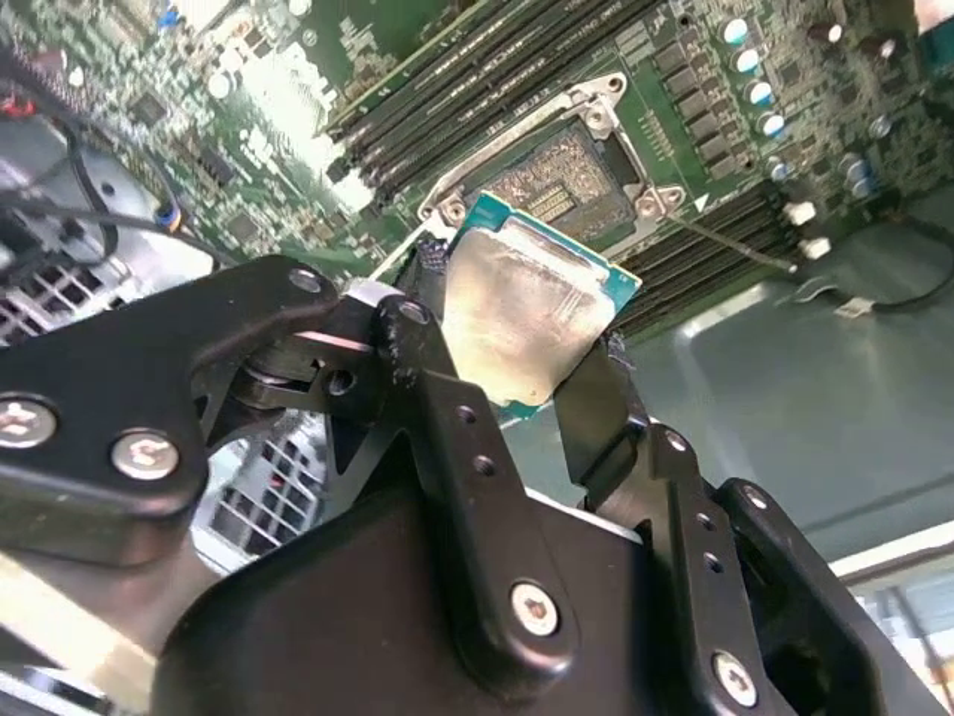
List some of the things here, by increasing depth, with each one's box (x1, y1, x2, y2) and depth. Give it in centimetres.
- black cable: [790, 215, 954, 315], 23.6 cm
- black cable: [4, 78, 182, 212], 23.7 cm
- black cable: [0, 194, 237, 267], 24.5 cm
- green motherboard: [0, 0, 954, 280], 24.6 cm
- black cable: [60, 127, 119, 267], 26.2 cm

